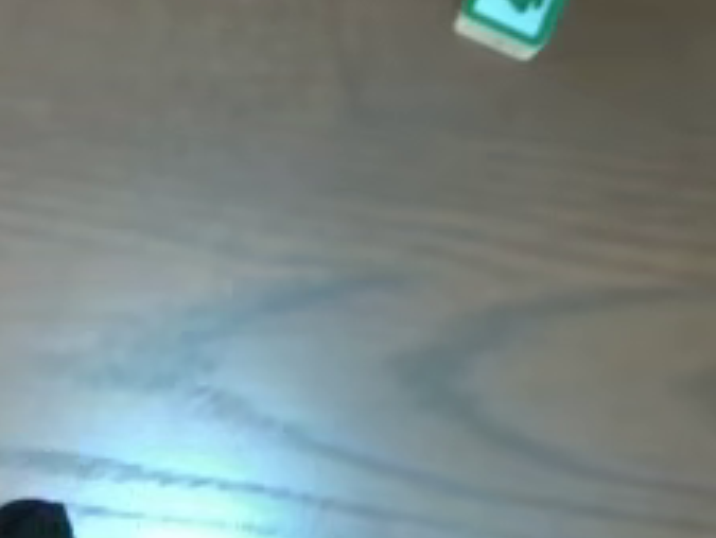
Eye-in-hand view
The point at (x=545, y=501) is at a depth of 37.5 cm.
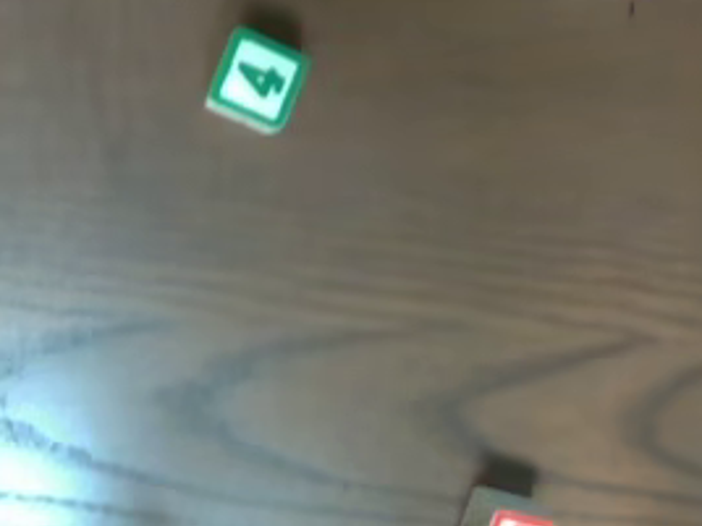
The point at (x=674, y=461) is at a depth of 40.4 cm.
